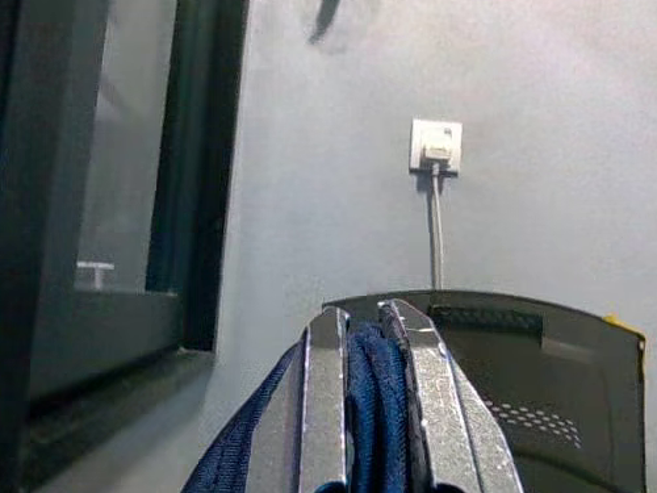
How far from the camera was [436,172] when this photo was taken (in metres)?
0.903

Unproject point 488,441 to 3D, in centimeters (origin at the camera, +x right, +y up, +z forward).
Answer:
(2.2, -2.7, 7.4)

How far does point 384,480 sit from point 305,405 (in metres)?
0.015

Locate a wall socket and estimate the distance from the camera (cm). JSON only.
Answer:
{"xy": [436, 145], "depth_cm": 91.6}

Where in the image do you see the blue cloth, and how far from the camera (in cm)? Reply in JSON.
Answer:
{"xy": [373, 438], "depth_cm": 7.8}

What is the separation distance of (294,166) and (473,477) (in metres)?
0.867

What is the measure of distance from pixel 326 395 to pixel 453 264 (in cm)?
82.5

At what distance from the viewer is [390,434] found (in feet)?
0.252

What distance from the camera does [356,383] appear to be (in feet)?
0.275

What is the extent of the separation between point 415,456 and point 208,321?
72.9 centimetres

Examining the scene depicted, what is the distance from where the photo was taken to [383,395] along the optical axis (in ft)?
0.269

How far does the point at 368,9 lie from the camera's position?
975 millimetres

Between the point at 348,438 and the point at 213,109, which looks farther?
the point at 213,109

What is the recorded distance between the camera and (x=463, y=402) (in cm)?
8.0

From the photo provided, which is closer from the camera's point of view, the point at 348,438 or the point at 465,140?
the point at 348,438

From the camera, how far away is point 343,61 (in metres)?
0.955

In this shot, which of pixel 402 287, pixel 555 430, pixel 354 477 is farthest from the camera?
pixel 402 287

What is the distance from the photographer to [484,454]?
0.072 m

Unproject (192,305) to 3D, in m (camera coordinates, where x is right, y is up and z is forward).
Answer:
(-0.197, -0.086, 0.777)
